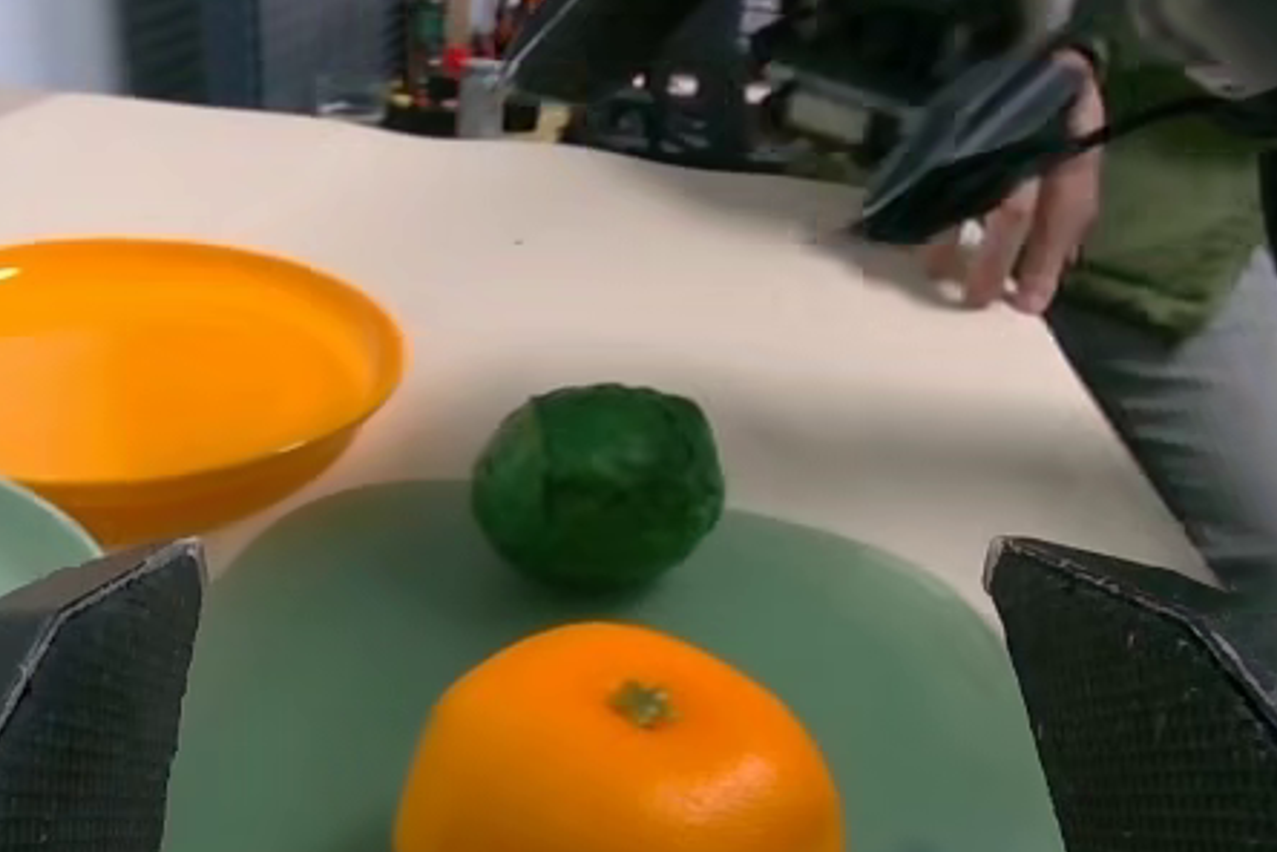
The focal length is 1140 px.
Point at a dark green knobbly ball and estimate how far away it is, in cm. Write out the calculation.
Location: (599, 482)
Opposite edges: (470, 490), (723, 490)
Size in the image = 723 - 470 = 253 px
True size: about 6.6 cm
Depth = focal length * true size / size in the image = 1140 * 6.6 / 253 = 29.7 cm
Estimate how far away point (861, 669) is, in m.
0.28
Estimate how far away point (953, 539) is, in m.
0.34
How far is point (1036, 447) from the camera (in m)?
0.40
